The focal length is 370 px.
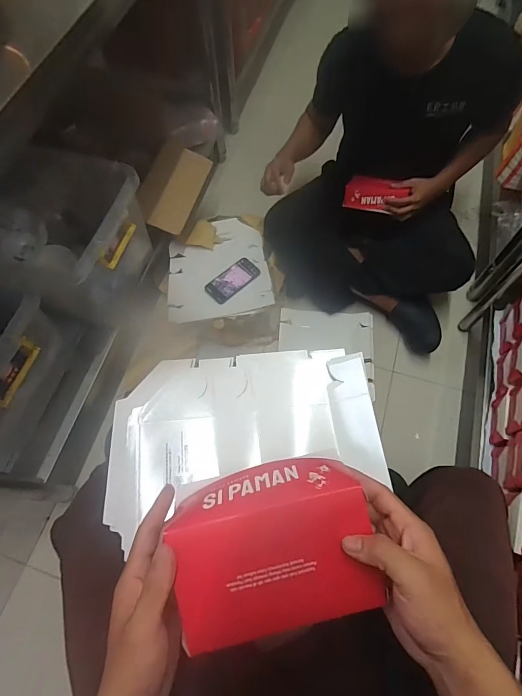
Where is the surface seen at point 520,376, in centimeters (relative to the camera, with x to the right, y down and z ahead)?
(56.6, 6.3, 81.9)

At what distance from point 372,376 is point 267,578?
34.59 inches

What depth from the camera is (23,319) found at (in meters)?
0.76

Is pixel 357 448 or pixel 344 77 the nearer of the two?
pixel 357 448

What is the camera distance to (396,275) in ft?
3.67

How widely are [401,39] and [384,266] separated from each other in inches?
20.99

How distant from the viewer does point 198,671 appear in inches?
15.84

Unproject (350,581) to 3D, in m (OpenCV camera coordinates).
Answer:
(0.077, 0.202, 0.324)

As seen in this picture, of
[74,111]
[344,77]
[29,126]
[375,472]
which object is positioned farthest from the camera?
[74,111]

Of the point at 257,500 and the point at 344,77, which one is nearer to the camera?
the point at 257,500

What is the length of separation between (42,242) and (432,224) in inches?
40.14

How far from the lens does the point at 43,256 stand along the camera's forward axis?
0.90m

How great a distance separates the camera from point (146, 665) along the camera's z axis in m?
0.29

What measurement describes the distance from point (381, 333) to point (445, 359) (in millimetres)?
209

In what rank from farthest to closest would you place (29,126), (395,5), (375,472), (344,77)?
(344,77)
(395,5)
(29,126)
(375,472)

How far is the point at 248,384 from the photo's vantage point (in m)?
0.57

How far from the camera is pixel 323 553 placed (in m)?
0.32

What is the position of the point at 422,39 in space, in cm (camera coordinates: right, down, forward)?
(34.8, -66.5, 80.6)

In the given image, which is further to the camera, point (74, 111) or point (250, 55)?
point (250, 55)

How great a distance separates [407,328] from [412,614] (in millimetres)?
960

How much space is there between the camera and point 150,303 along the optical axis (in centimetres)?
120.1

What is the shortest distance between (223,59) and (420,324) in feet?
3.75

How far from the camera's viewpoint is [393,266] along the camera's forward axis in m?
1.12
